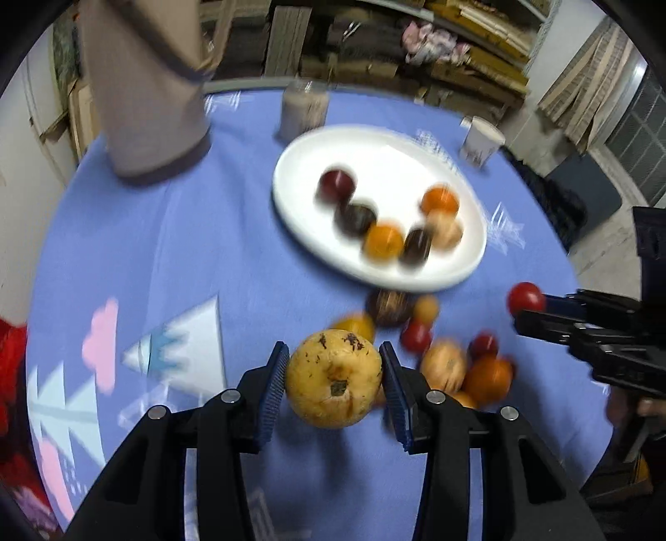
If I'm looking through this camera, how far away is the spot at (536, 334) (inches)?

About 4.9 inches

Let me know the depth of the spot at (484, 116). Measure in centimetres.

About 109.9 centimetres

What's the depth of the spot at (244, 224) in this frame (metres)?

About 0.247 metres

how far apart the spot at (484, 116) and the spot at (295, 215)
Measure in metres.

About 1.591 metres

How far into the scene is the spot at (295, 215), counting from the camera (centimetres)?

About 22.3 centimetres

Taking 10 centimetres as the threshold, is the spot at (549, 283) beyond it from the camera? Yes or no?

Yes

